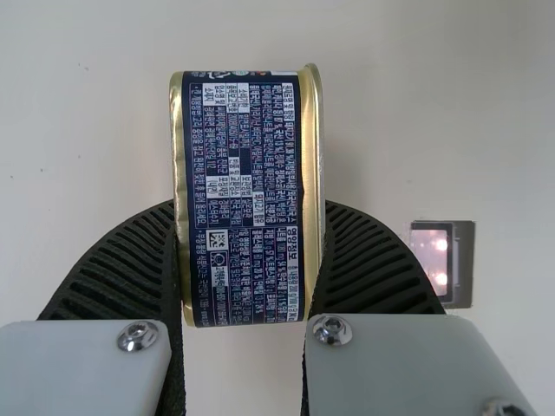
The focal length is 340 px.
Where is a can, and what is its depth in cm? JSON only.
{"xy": [247, 151], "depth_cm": 10.2}
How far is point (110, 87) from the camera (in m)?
0.193
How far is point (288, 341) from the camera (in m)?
0.218
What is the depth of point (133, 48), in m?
0.194
